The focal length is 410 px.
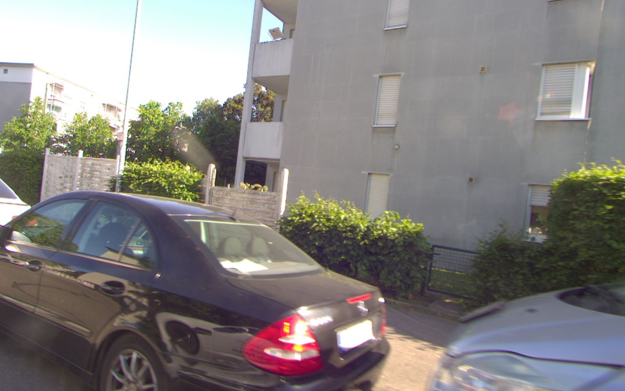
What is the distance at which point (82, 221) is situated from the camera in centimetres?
299

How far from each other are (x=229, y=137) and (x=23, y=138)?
4956 centimetres

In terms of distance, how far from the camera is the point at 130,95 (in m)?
9.87

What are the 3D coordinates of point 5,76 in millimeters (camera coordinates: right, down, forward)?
(-46937, -17544, 60400)

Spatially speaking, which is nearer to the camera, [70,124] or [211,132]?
[211,132]

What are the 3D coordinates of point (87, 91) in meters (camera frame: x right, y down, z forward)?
(-39.64, -17.58, 70.52)

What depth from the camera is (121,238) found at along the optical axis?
3.30 metres

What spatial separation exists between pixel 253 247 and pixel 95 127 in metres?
58.5

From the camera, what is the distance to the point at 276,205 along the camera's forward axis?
8061 millimetres

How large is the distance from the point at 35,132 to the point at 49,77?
1292cm

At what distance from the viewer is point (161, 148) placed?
1639 inches

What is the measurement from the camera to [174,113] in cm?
4315

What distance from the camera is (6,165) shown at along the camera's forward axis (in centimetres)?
1314

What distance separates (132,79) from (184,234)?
8.73m

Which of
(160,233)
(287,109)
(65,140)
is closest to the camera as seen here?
(160,233)

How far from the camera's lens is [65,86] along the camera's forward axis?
65.6m

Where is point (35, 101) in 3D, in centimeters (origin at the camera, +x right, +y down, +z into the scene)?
(-3918, -1273, 5614)

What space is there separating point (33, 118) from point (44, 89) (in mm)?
8539

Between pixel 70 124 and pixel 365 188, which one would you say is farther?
pixel 70 124

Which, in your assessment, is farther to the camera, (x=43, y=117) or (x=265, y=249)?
(x=43, y=117)

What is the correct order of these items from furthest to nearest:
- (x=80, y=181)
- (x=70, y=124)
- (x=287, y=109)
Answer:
(x=70, y=124) > (x=287, y=109) > (x=80, y=181)

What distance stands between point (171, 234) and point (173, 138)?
135ft

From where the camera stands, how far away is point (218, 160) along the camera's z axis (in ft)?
66.6
